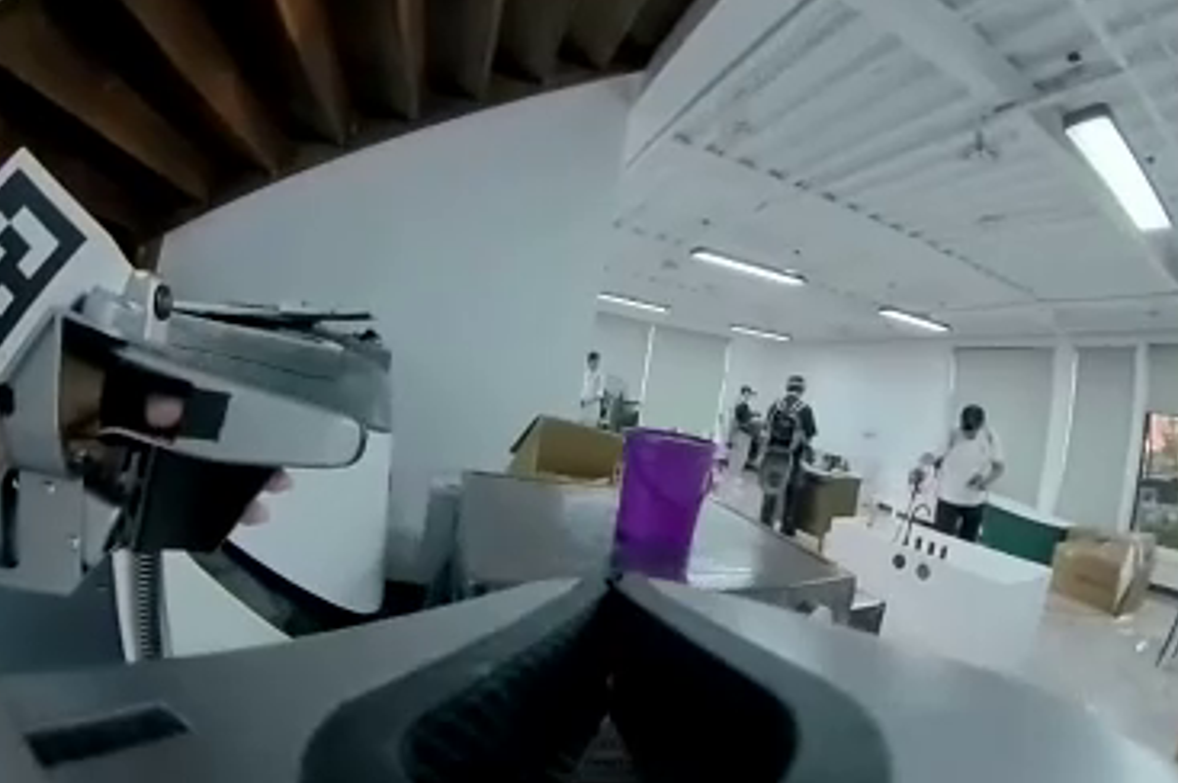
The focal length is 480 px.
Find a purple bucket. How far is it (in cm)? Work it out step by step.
Pixel: (669, 466)
Edges: (620, 486), (706, 494)
Apparent size = √((706 − 620)² + (494 − 486)²) = 86 px
Real size ≈ 14.5 cm
Depth = focal length × real size ÷ apparent size = 480 × 14.5 ÷ 86 = 80.9 cm
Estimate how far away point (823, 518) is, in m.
4.12
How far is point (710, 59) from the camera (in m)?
1.75
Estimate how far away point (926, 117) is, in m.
2.11
